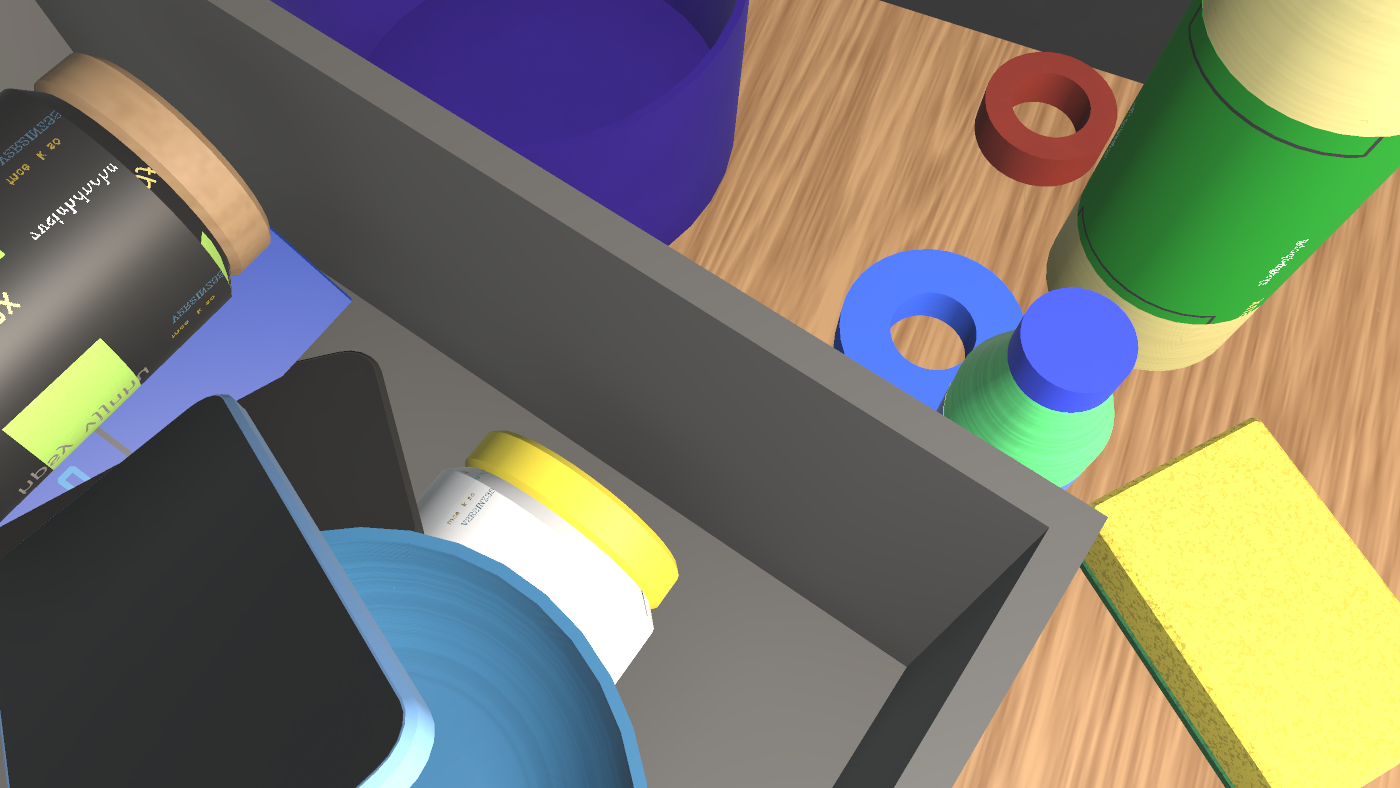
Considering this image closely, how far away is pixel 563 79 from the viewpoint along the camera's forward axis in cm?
48.6

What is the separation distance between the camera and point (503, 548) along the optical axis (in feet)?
1.05

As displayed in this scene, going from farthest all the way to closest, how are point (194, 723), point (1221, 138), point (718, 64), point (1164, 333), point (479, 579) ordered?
point (1164, 333) → point (718, 64) → point (1221, 138) → point (479, 579) → point (194, 723)

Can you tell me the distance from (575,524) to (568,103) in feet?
0.72

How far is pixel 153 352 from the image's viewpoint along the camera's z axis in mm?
290

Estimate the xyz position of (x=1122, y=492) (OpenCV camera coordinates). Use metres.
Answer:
(0.142, 0.033, 0.386)

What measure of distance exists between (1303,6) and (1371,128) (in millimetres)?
42

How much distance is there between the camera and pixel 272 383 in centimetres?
34.3

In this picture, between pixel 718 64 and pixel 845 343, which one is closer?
pixel 718 64

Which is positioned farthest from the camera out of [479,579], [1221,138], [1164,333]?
[1164,333]

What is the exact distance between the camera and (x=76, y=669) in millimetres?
248

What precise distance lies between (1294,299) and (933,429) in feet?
0.92

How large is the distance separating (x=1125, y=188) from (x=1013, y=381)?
11.0 centimetres

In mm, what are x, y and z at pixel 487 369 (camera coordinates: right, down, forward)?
(-77, -9, 415)

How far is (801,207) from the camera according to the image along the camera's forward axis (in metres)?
0.47

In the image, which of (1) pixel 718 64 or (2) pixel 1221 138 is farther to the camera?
(1) pixel 718 64

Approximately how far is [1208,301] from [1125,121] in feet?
0.22

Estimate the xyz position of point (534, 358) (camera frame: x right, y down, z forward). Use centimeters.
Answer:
(-5.3, -1.1, 36.7)

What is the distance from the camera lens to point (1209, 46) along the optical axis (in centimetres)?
31.5

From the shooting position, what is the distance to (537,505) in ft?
1.08

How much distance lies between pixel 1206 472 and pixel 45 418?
0.35 meters

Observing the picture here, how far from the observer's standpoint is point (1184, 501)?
1.264 feet

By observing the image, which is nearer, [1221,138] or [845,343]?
[1221,138]
